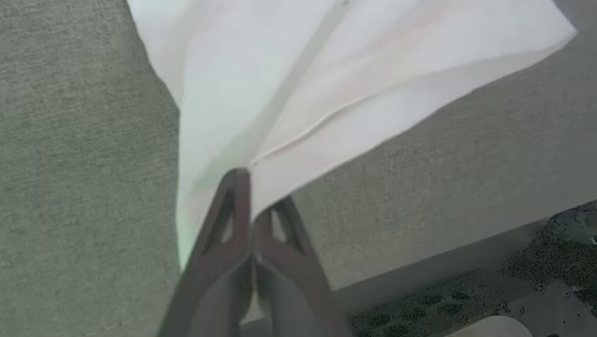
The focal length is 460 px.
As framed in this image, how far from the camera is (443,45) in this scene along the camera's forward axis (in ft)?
0.527

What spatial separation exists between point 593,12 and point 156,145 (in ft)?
0.656

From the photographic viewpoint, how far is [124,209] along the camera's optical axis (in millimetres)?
155

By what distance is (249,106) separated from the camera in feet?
0.465

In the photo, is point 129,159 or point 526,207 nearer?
point 129,159

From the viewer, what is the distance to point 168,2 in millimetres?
144

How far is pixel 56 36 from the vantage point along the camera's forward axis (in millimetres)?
142

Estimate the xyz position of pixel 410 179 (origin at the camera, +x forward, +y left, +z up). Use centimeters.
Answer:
(19.2, -4.5, -0.4)

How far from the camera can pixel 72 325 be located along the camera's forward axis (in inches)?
6.10

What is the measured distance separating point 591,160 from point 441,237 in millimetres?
87

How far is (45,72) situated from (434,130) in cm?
14.7

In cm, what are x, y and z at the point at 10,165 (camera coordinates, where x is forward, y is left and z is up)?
(14.3, 9.5, 0.1)

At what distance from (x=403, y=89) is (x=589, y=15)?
0.117 m

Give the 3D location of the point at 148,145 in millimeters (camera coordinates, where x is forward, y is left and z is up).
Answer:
(155, 52, 8)

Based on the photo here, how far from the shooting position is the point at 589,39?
0.211m

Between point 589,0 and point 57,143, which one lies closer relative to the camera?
point 57,143

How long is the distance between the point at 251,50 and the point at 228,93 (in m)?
0.016

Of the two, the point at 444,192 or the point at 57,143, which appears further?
the point at 444,192

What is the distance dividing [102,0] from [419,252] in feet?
0.525

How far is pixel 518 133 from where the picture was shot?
0.206 meters

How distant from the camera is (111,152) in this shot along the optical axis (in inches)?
5.99
